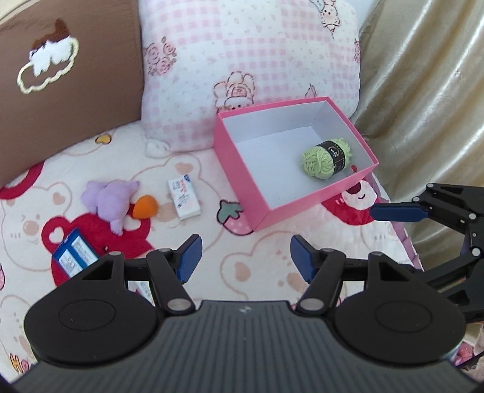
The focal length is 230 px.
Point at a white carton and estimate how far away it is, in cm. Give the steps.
Location: (184, 198)
Opposite edges: (173, 201), (195, 193)
Size in the image = √((195 − 173)² + (201 − 193)²) = 23 px
Physical size ≈ 4.4 cm
Distance from the camera = focal length × physical size ÷ size in the image = 230 × 4.4 ÷ 23 = 44.0 cm
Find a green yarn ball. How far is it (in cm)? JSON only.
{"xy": [327, 158], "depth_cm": 44.3}
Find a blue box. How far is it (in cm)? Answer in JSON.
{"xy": [74, 252], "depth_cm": 30.9}
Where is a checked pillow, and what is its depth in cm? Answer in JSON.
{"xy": [242, 60], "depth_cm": 42.5}
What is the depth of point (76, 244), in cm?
31.7
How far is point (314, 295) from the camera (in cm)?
6.5
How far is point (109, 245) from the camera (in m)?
0.35
